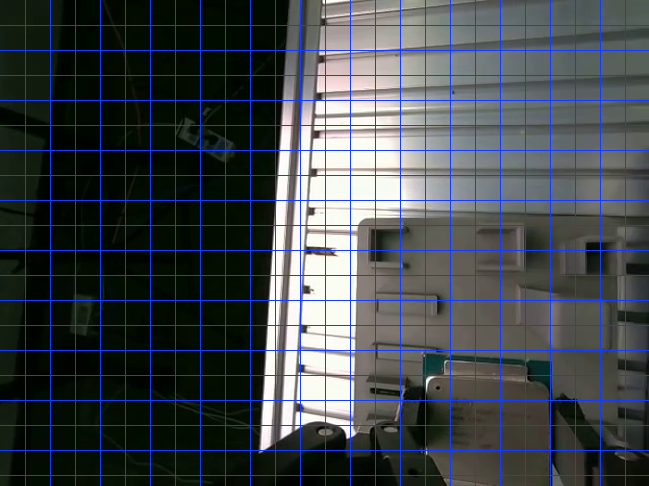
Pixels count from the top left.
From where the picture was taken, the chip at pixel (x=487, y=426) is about 0.15 metres away.
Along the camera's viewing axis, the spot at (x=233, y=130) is 1.24 metres out.
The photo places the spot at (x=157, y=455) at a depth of 1.27 metres.
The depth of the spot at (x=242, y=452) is 1.19 metres.
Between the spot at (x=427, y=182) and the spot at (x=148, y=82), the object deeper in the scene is the spot at (x=148, y=82).
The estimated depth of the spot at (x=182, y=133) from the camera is 1.29 metres.
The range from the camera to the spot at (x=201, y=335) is 1.24 metres.
